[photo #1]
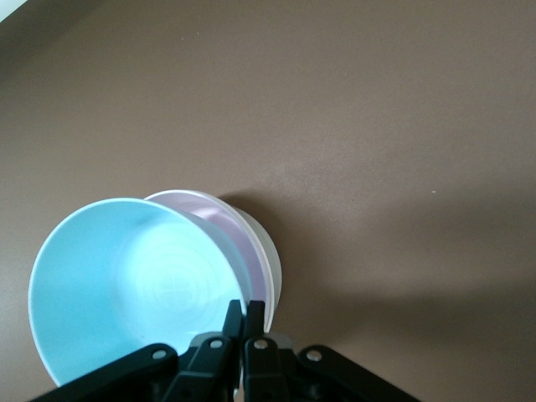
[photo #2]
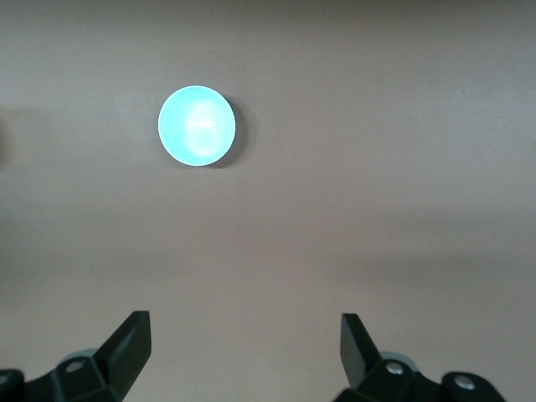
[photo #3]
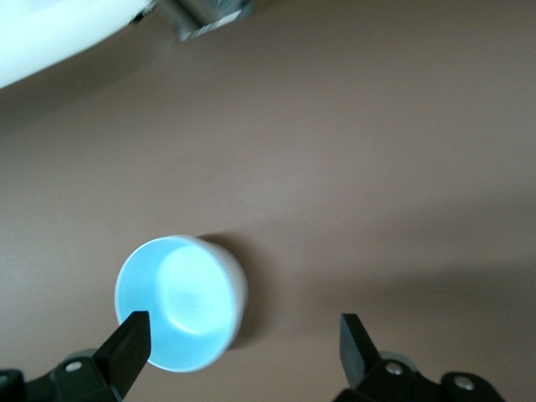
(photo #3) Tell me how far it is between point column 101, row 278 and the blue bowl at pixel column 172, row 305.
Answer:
10.7 cm
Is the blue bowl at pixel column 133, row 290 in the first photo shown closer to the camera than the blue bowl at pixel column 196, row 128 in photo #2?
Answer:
yes
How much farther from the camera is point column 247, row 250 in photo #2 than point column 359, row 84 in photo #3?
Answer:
26.4 cm
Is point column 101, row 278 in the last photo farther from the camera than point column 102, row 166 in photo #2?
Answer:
no
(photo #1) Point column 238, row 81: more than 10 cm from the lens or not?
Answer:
yes
